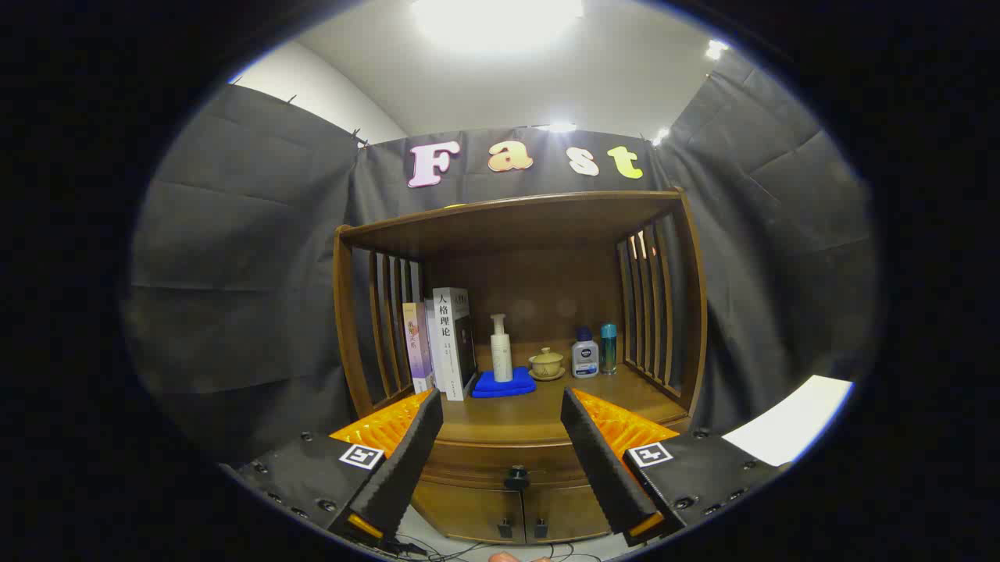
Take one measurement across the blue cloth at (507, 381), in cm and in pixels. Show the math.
Actual size ≈ 12.3 cm
Edges: (475, 385), (533, 379)
Size in pixels = √((533 − 475)² + (385 − 379)²) = 58 px
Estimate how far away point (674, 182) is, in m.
1.166
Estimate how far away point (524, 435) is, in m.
0.327
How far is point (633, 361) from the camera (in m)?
0.558
